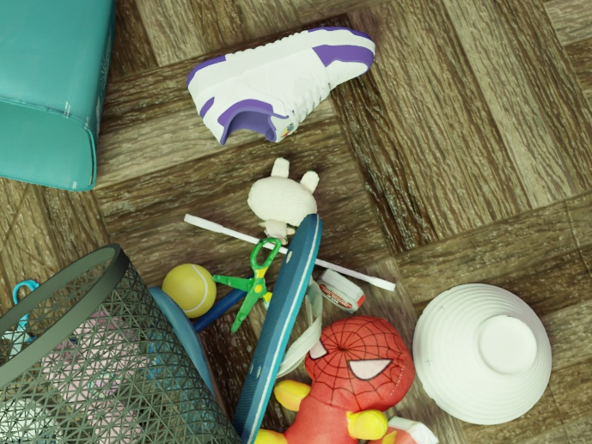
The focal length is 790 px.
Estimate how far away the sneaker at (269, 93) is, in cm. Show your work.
Edges: (194, 105), (375, 49)
Physical span across the line of sight: about 23.7 cm
Span in the image = sqrt((375 - 194)^2 + (105 - 49)^2) = 189 px
Distance from the camera = focal length * physical span / span in the image = 790 * 23.7 / 189 = 99.1 cm
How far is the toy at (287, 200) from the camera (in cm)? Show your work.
Edges: (317, 174), (264, 232)
Physical span across the line of sight: about 9.7 cm
Span in the image = sqrt((317 - 264)^2 + (232 - 174)^2) = 79 px
Distance from the camera = focal length * physical span / span in the image = 790 * 9.7 / 79 = 97.0 cm
